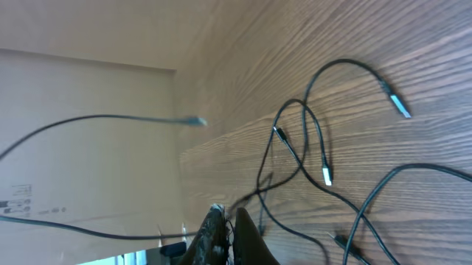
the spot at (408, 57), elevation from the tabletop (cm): 0.0
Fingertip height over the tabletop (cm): 23.6
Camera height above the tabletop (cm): 27.9
